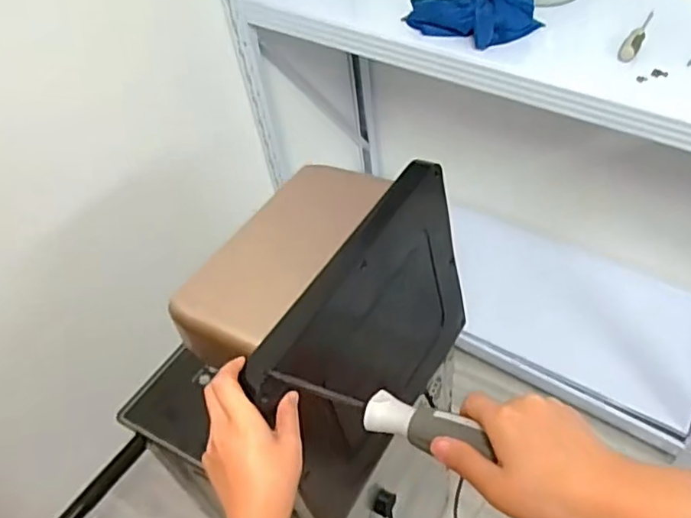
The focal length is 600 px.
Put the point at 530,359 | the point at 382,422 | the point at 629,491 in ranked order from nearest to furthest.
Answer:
the point at 629,491 → the point at 382,422 → the point at 530,359

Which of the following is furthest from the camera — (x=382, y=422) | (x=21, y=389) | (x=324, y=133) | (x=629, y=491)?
(x=324, y=133)

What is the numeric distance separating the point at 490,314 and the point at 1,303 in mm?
1123

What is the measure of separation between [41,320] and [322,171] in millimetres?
1006

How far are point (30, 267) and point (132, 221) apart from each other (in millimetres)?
236

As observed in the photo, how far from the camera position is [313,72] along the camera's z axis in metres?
1.618

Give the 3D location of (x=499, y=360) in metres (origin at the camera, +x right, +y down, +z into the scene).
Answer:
(0.418, 0.274, 1.572)

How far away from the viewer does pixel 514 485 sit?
326mm

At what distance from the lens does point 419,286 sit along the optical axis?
0.691 meters

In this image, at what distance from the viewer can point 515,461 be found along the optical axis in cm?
33.1

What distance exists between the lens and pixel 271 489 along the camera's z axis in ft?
1.476

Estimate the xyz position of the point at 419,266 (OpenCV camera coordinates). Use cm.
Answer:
(8.7, 0.8, 67.9)

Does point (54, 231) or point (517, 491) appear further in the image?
point (54, 231)

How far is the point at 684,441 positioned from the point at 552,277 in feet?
1.674

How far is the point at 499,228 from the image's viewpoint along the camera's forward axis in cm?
161.1

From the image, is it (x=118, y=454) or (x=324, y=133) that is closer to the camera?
(x=118, y=454)

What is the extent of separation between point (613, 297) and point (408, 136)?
810 mm

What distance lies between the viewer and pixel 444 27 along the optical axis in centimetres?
103.3

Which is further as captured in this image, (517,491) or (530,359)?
(530,359)

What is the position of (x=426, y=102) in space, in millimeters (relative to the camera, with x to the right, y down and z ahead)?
(255, -483, 1820)

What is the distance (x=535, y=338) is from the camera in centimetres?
155.5

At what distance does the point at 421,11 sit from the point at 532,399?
2.919 feet

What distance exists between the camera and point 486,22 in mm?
968
